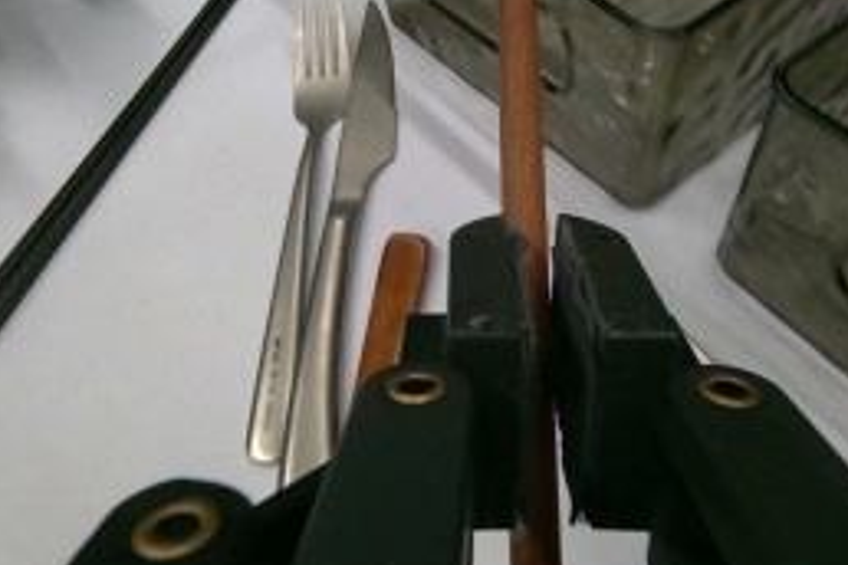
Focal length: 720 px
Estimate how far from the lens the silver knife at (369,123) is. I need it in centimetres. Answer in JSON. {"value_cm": 27.6}
